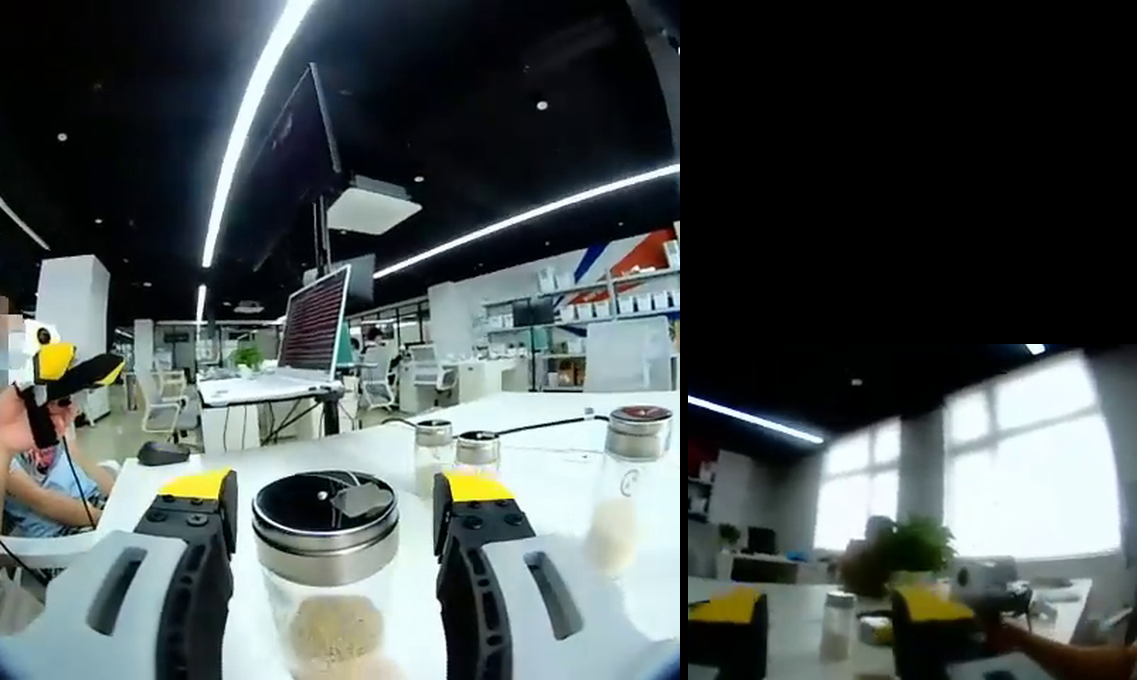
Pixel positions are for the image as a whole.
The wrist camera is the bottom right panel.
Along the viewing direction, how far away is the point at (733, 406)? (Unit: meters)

3.367 m

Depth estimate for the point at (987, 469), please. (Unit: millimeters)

2873 mm

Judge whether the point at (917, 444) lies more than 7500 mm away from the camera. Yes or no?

No

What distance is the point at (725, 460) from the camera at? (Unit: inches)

183.4 in

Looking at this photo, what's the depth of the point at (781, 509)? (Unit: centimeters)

537.4 cm

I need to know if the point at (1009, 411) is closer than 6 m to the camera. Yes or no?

Yes

